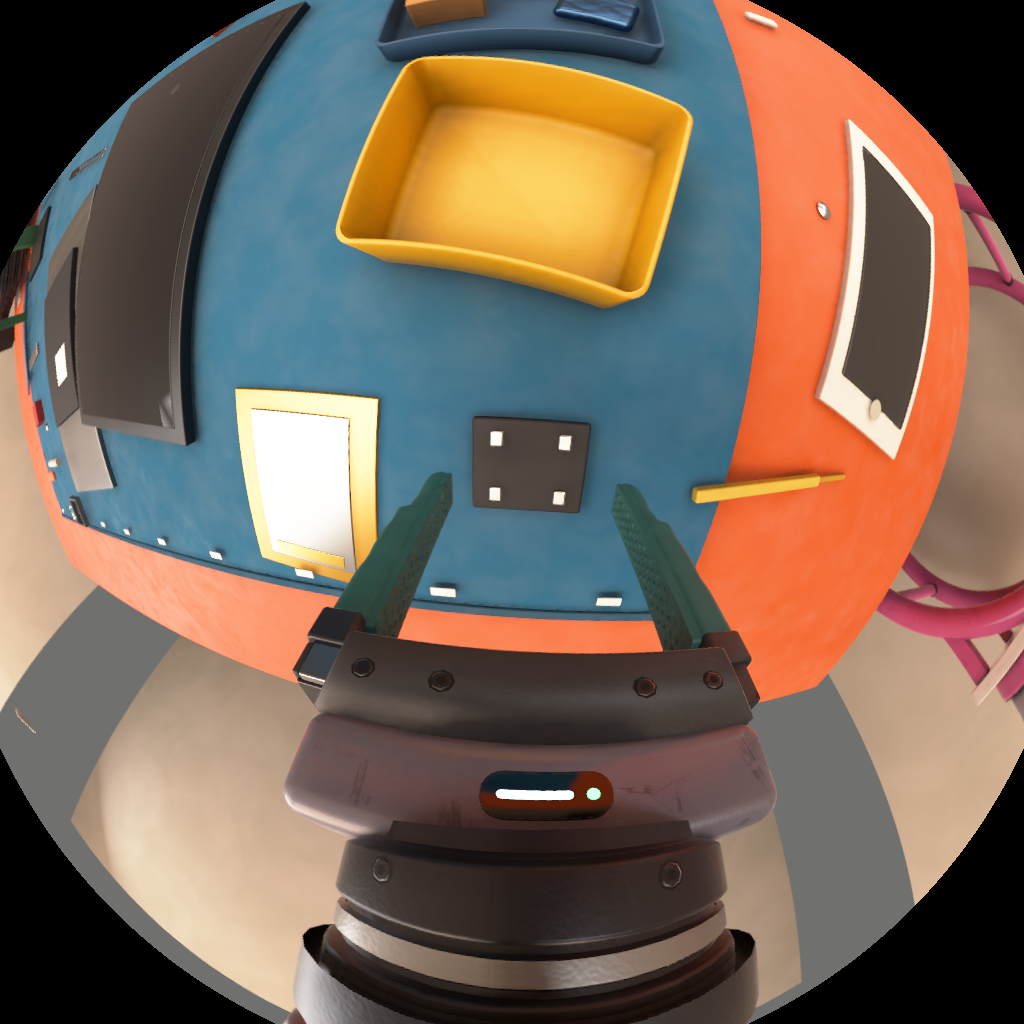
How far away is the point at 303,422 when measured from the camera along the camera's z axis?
195 millimetres

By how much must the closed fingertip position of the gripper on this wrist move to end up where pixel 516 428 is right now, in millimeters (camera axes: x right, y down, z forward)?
(-8, -39, 25)

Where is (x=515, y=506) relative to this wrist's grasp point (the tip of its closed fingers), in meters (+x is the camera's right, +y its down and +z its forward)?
(-0.009, 0.006, 0.050)

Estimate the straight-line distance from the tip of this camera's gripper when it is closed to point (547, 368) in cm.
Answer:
7.4

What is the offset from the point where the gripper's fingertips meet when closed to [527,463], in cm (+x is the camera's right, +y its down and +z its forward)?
(-0.2, -2.0, 3.5)

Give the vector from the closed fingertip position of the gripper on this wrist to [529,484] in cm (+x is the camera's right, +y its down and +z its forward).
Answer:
(0.0, -0.7, 4.2)

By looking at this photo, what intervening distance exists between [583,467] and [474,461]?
6.6 centimetres

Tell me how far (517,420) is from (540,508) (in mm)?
59

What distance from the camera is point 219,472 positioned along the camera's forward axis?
0.729 ft

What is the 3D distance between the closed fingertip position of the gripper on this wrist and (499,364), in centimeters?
7.8

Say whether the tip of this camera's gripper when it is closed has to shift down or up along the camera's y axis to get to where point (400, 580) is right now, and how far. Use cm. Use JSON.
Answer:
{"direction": "down", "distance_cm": 3.0}

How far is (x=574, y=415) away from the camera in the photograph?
19.3cm

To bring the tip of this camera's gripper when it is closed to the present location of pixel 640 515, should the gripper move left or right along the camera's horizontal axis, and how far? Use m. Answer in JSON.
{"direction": "right", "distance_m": 0.042}

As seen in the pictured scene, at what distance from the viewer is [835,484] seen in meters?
0.22

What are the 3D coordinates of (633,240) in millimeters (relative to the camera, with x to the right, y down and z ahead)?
(65, -146, 133)

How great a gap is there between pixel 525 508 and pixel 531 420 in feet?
0.19

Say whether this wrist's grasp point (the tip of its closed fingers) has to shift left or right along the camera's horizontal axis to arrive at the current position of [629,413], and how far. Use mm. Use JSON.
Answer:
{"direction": "right", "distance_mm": 60}

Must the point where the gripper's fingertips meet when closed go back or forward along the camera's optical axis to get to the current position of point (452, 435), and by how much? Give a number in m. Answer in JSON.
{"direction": "forward", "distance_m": 0.035}

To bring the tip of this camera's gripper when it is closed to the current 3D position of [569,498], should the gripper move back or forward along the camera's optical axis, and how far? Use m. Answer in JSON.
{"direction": "forward", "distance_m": 0.045}

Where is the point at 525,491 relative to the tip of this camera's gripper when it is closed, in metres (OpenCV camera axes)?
(-0.002, -0.003, 0.045)
